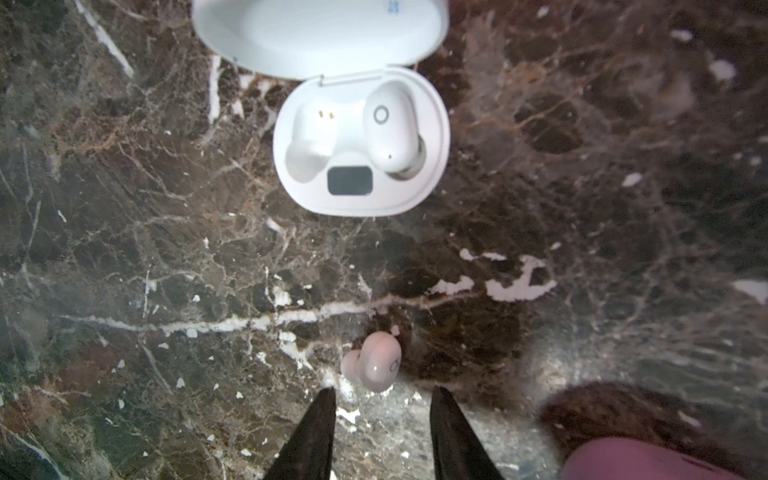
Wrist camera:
[request] in the picture, is the pale pinkish-white earbud at (372,364) down or up relative to the pale white earbud at (390,127)?
A. up
B. down
[reply] B. down
[request] To move the white charging case at (340,45) onto the spot where the pale pinkish-white earbud at (372,364) is, which way and how far in camera left/right, up/down and forward/back?
A. right 1 cm, then down 10 cm, then forward 2 cm
B. right 1 cm, then up 10 cm, then forward 2 cm
[reply] A. right 1 cm, then down 10 cm, then forward 2 cm
